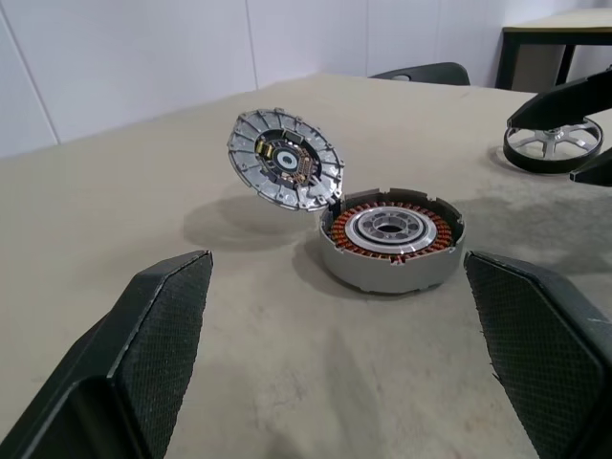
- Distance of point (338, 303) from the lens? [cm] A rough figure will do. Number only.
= 22
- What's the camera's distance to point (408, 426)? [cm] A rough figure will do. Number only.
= 16
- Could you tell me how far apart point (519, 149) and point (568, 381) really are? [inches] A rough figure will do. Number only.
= 14
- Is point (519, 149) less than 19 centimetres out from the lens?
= No.
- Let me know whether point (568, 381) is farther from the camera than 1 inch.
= Yes.
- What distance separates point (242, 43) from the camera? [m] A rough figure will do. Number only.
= 0.77
